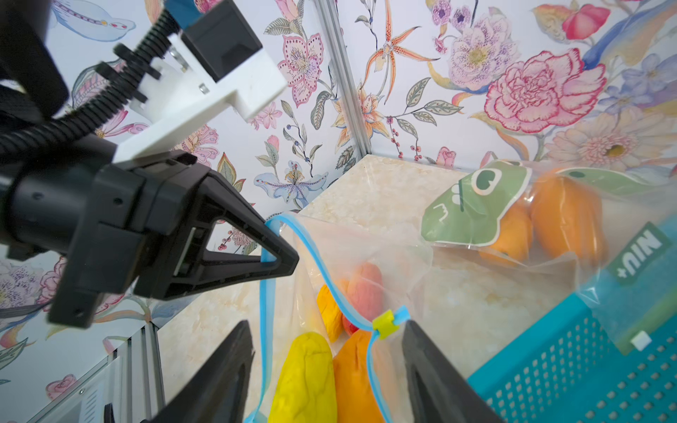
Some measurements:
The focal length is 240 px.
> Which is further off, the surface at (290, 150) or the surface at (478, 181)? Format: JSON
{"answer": "surface at (290, 150)"}
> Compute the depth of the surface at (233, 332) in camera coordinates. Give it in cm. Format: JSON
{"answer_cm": 8.5}
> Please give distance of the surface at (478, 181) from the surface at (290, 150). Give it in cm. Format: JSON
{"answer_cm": 46.8}
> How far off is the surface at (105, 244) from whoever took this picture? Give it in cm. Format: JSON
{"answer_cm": 8.8}
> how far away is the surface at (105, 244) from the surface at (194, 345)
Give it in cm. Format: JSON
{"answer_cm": 47.1}
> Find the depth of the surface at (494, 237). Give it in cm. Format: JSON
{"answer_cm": 31.2}
